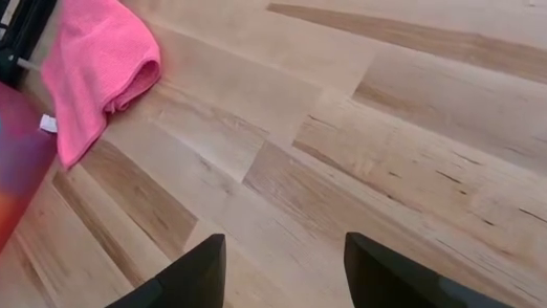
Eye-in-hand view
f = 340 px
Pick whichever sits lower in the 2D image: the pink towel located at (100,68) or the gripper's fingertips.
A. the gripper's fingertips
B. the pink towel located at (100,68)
A
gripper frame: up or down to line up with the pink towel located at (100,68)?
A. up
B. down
A
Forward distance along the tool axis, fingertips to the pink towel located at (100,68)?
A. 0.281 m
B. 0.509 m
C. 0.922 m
A
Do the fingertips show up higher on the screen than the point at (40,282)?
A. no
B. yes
B
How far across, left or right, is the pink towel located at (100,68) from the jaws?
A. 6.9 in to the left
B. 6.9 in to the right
A
